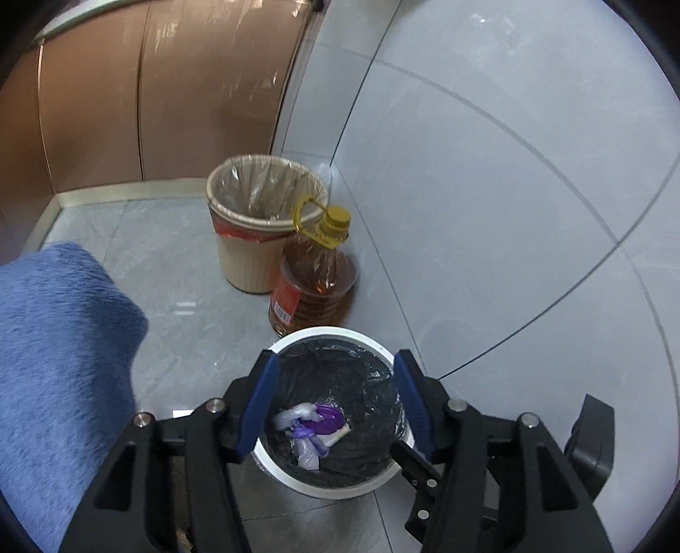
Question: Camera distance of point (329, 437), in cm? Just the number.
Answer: 42.1

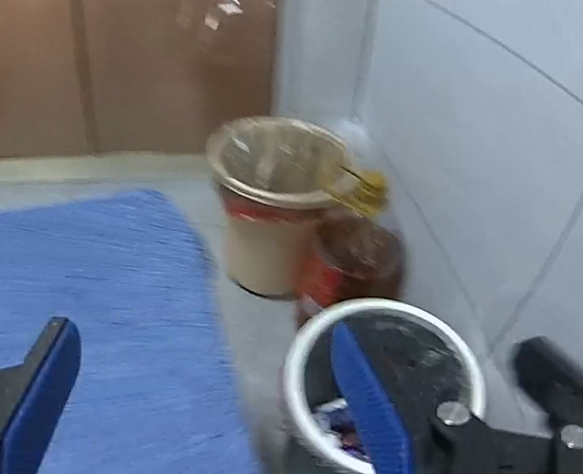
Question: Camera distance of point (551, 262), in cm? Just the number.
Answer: 41.5

